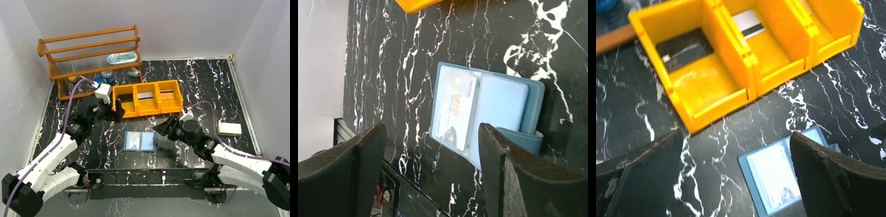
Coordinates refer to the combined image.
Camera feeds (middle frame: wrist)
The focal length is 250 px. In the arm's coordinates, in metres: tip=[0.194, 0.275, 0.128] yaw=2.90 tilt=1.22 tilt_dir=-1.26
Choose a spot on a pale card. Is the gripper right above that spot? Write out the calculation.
Pale card: pixel (456, 107)
Where the gripper would land: (534, 123)
Error right in the image ≈ -0.104 m
Error up in the image ≈ 0.015 m
Image right, in the arm's axes = (cos(yaw), sin(yaw)) = (cos(2.90), sin(2.90)) = (-0.971, 0.239)
Image up, in the arm's axes = (-sin(yaw), cos(yaw)) = (-0.239, -0.971)
Move = error right × image right + error up × image up = -0.104 × (-0.971, 0.239) + 0.015 × (-0.239, -0.971) = (0.097, -0.039) m
Goal = tip + move = (0.194, 0.275) + (0.097, -0.039) = (0.291, 0.236) m
Length of the move = √(0.097² + (-0.039)²) = 0.105 m
Lined up (within 0.02 m)? 0.105 ≥ 0.02, so no
